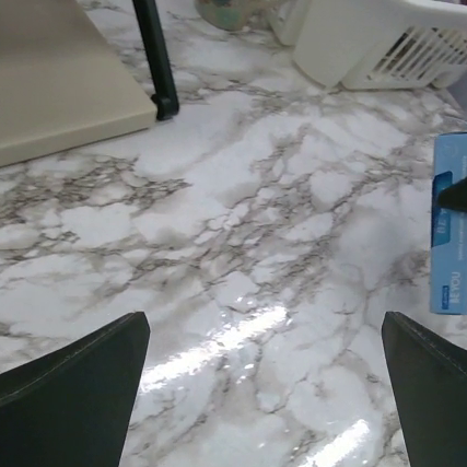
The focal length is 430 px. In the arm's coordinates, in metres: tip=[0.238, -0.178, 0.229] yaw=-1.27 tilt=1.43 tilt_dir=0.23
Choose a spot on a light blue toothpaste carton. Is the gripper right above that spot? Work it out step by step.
Light blue toothpaste carton: at (455, 148)
Going straight down, the gripper lands at: (153, 428)
Offset right in the image ~ 0.187 m
Offset up in the image ~ 0.207 m
Image right, in the arm's axes = (cos(yaw), sin(yaw)) = (cos(-1.27), sin(-1.27)) = (0.296, -0.955)
Image up, in the arm's axes = (-sin(yaw), cos(yaw)) = (0.955, 0.296)
Move = offset right * image right + offset up * image up = 0.187 * (0.296, -0.955) + 0.207 * (0.955, 0.296) = (0.253, -0.117) m
Goal = tip + move = (0.238, -0.178) + (0.253, -0.117) = (0.491, -0.295) m
Distance to move = sqrt(0.253**2 + (-0.117)**2) = 0.279 m
Lined up (within 0.02 m)? 0.279 >= 0.02, so no
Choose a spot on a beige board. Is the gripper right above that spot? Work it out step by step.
Beige board: at (27, 82)
Going straight down, the gripper lands at: (153, 428)
Offset right in the image ~ -0.156 m
Offset up in the image ~ 0.271 m
Image right, in the arm's axes = (cos(yaw), sin(yaw)) = (cos(-1.27), sin(-1.27)) = (0.296, -0.955)
Image up, in the arm's axes = (-sin(yaw), cos(yaw)) = (0.955, 0.296)
Move = offset right * image right + offset up * image up = -0.156 * (0.296, -0.955) + 0.271 * (0.955, 0.296) = (0.213, 0.229) m
Goal = tip + move = (0.238, -0.178) + (0.213, 0.229) = (0.451, 0.051) m
Distance to move = sqrt(0.213**2 + 0.229**2) = 0.313 m
Lined up (within 0.02 m)? 0.313 >= 0.02, so no
